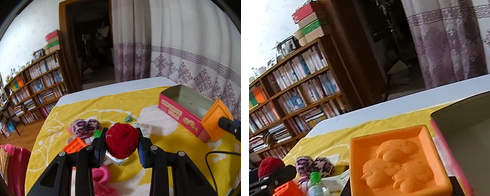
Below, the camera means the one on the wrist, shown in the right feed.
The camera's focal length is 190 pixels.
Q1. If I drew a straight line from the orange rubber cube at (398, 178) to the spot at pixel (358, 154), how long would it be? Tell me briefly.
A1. ~0.03 m

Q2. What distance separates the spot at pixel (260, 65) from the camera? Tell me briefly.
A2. Maybe 1.93 m.

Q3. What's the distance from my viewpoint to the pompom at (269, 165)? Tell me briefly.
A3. Approximately 0.21 m.

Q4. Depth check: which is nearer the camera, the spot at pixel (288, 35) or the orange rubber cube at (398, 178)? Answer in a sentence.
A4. The nearer one is the orange rubber cube at (398, 178).

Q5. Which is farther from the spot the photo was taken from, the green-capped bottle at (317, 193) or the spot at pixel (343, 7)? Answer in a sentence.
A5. It would be the spot at pixel (343, 7).

